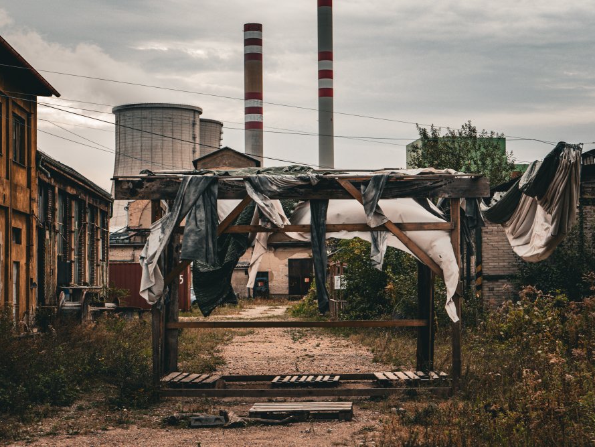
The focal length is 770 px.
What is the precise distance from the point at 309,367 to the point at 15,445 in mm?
6796

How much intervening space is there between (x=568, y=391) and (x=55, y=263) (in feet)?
49.7

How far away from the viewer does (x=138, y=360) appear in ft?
37.0

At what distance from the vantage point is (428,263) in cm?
1065

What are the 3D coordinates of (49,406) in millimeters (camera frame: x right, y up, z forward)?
(-3118, -2301, 9736)

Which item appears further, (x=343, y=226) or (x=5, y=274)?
(x=5, y=274)

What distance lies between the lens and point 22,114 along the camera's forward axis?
56.9ft

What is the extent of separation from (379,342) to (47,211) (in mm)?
8838

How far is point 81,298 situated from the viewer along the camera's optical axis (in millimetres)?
20486

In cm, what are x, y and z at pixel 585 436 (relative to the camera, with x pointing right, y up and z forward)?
(252, -186, 672)

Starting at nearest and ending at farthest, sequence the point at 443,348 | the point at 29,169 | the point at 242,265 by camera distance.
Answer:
the point at 443,348 → the point at 29,169 → the point at 242,265

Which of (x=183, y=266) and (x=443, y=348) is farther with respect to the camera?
(x=443, y=348)

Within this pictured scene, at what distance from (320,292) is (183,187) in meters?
2.37

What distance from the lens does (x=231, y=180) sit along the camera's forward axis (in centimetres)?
1069

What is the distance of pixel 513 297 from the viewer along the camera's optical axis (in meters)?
19.4

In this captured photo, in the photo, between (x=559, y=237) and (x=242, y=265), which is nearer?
(x=559, y=237)

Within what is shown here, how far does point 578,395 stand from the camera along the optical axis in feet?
26.4

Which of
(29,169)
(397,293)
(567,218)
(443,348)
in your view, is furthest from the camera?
(397,293)

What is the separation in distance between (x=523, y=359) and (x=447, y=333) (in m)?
5.71

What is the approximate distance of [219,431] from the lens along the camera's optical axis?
8575 millimetres

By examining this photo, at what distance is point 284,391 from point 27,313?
8890mm

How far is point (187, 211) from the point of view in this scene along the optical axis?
1048 cm

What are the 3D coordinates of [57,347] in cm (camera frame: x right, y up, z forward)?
(-385, -199, 1240)
